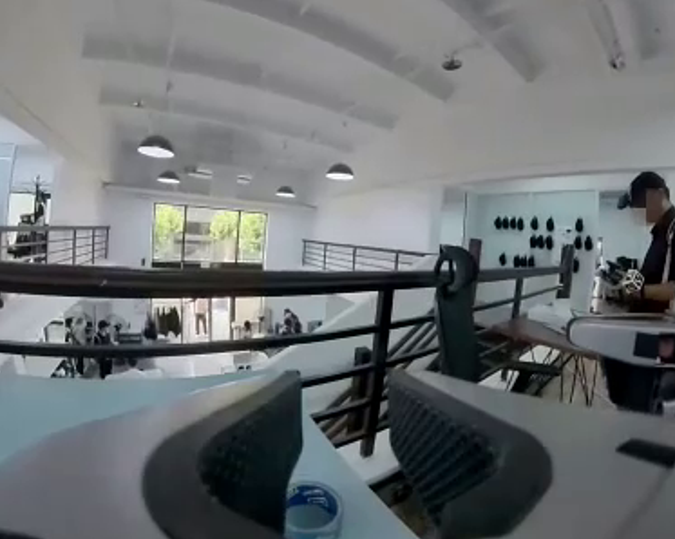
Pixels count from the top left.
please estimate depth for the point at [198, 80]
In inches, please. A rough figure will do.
The z-distance from the camera to the point at [198, 80] is 140in.
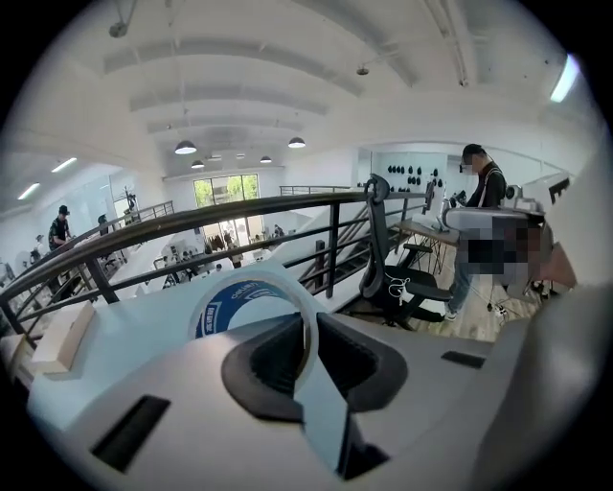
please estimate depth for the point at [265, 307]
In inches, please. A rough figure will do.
The z-distance from the camera to the point at [265, 307] is 16in.
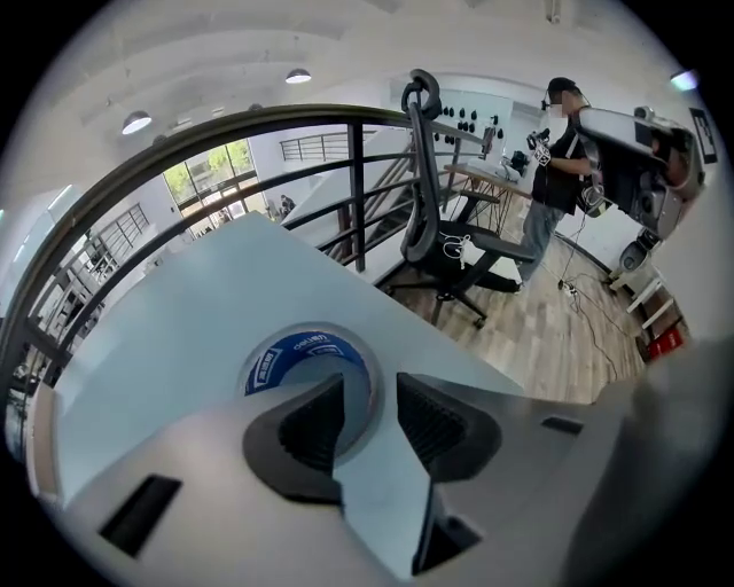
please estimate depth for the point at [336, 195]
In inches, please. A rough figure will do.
The z-distance from the camera to the point at [336, 195] is 90in.
